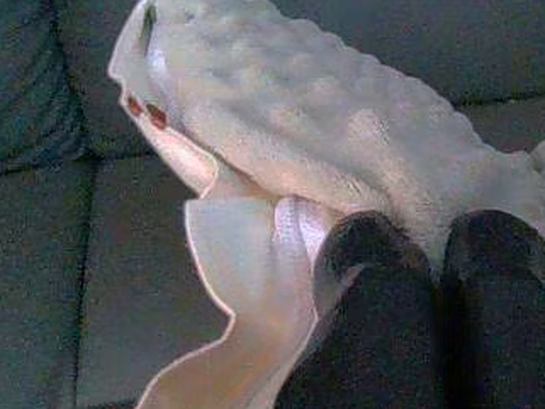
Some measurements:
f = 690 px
### What is the distance between the camera and the point at 46,250? In centimeters, please.
approx. 61.8 cm

### The point at 372,148 from the point at 155,336, distance? In centimeters, please.
approx. 43.4 cm

### Work out whether the point at 471,328 or the point at 48,109 is the more distant one.
the point at 48,109

